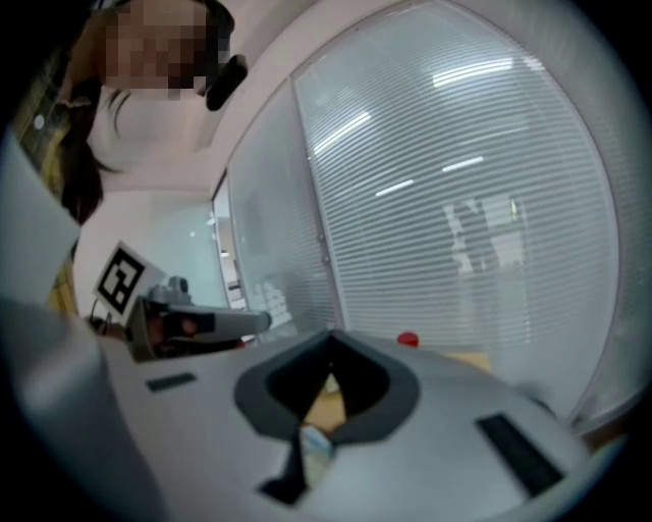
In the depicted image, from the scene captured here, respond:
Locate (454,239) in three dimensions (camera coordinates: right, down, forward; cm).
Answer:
(35.8, -5.4, 36.0)

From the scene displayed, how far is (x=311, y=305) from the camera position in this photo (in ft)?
2.546

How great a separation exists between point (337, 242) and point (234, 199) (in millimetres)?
1203

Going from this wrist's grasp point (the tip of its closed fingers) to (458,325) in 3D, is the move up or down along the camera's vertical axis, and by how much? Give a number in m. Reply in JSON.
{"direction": "down", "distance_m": 0.155}

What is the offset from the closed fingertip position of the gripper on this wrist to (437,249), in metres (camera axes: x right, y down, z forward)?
(0.329, -0.080, 0.289)

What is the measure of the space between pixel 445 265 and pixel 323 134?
723 millimetres

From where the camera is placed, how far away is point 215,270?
1.865 meters

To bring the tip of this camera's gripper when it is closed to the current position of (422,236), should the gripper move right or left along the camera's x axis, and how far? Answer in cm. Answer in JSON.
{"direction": "right", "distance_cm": 29.3}

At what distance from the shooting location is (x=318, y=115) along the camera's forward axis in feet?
1.945

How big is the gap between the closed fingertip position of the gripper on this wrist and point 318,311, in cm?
67.9

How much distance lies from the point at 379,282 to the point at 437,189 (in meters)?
0.358

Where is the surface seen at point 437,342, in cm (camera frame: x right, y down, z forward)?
(36.7, 28.0, 41.3)

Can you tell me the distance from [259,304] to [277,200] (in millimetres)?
831

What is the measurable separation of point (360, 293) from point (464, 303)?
35.9cm

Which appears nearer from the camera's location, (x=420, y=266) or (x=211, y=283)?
(x=420, y=266)

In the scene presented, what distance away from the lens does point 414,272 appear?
0.450 metres

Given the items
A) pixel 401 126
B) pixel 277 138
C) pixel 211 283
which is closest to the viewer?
pixel 401 126

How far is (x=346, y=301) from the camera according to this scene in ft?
2.076

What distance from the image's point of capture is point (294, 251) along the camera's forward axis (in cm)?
80.1

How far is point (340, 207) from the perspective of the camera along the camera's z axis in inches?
23.38

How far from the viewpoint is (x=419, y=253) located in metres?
0.433

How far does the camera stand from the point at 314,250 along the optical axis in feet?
2.335

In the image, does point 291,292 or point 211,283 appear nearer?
point 291,292

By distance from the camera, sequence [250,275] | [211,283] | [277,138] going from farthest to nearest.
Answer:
[211,283]
[250,275]
[277,138]

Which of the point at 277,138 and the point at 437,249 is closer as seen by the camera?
the point at 437,249

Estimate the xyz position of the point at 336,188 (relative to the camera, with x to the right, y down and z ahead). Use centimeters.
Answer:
(3.6, -28.6, 59.3)

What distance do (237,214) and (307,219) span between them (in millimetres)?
894
